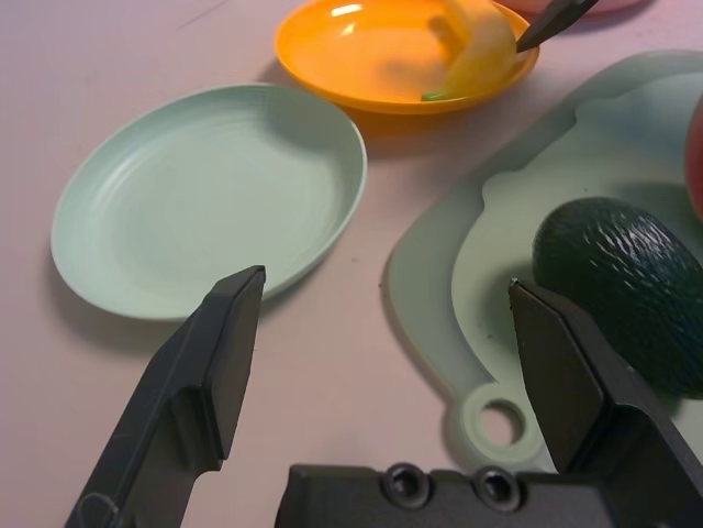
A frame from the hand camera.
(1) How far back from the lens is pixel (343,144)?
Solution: 283 millimeters
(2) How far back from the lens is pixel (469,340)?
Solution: 206 millimeters
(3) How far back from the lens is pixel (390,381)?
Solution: 207 millimeters
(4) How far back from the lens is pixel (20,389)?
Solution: 242 millimeters
